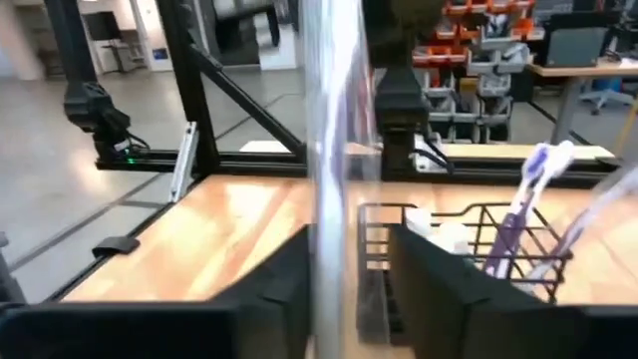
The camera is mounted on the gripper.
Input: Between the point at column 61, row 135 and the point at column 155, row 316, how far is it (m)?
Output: Approx. 4.88 m.
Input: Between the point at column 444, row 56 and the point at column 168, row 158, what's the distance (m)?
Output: Approx. 1.84 m.
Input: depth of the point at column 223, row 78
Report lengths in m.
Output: Approx. 0.55 m.
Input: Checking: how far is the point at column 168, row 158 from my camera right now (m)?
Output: Approx. 0.70 m.
